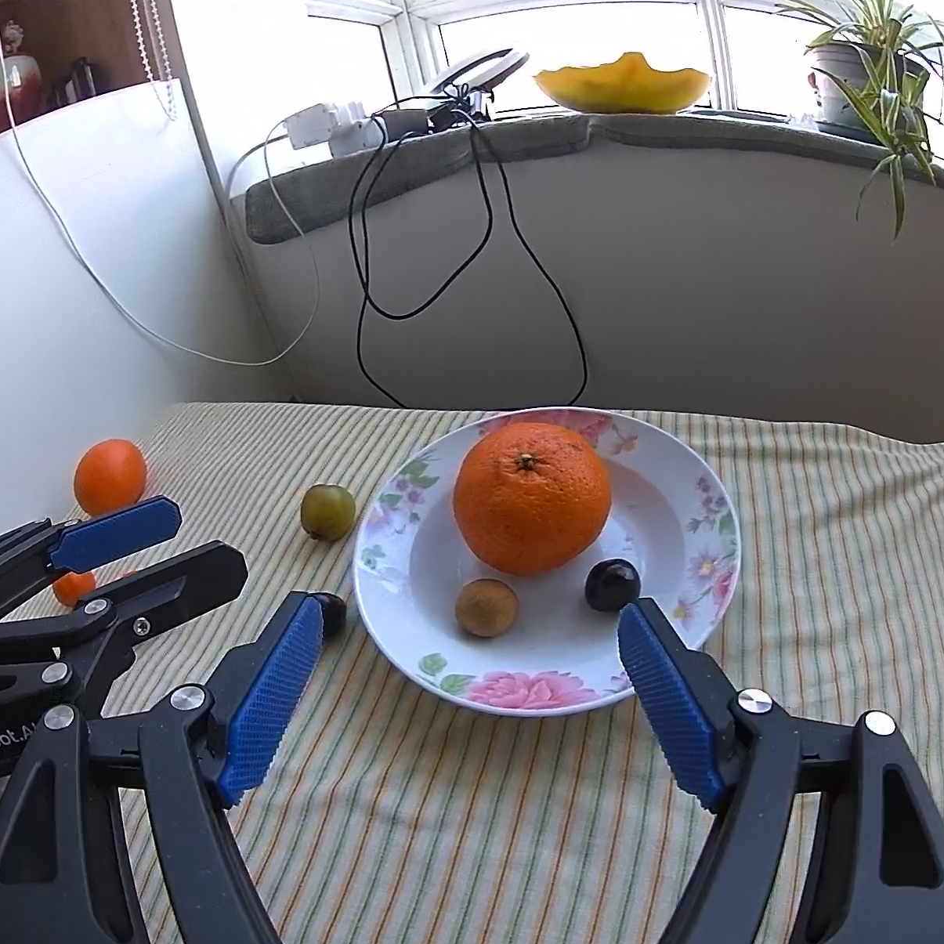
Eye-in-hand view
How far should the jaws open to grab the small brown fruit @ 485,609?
~2.7 centimetres

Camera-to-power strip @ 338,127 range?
~41.9 centimetres

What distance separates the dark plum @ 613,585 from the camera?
~19.2 centimetres

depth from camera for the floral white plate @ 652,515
~22.9 centimetres

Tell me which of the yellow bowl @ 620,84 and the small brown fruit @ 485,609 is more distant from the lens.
the yellow bowl

